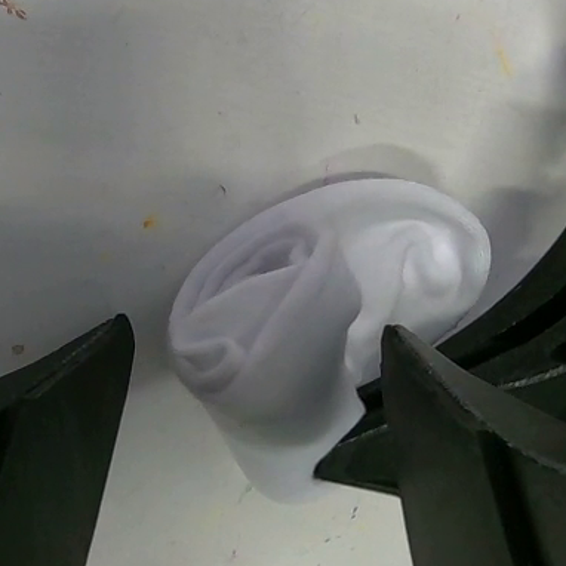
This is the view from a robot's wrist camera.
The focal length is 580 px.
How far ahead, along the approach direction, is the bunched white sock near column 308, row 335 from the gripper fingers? 6 millimeters.
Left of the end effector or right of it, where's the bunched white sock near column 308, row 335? Right.
